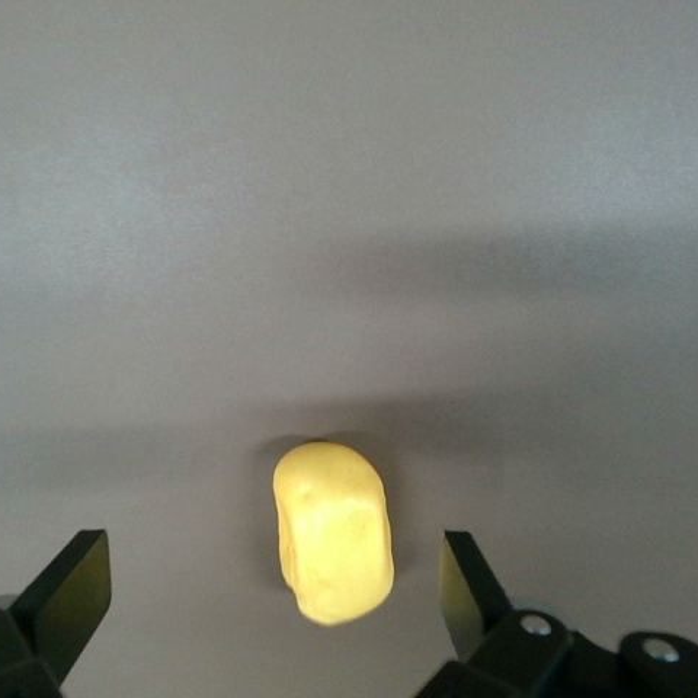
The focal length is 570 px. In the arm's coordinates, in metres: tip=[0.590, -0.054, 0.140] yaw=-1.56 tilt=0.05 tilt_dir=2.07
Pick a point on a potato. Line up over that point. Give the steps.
Potato: pixel (335, 534)
Where the gripper would land: (294, 485)
Error right in the image ≈ 0.017 m
Error up in the image ≈ -0.018 m
Image right, in the arm's axes = (cos(yaw), sin(yaw)) = (cos(-1.56), sin(-1.56)) = (0.011, -1.000)
Image up, in the arm's axes = (-sin(yaw), cos(yaw)) = (1.000, 0.011)
Move = error right · image right + error up · image up = 0.017 · (0.011, -1.000) + (-0.018) · (1.000, 0.011) = (-0.018, -0.017) m
New position = tip + move = (0.590, -0.054) + (-0.018, -0.017) = (0.572, -0.071) m
Distance to move = √((-0.018)² + (-0.017)²) = 0.025 m
Lined up to begin with (within 0.02 m)? 0.025 ≥ 0.02, so no
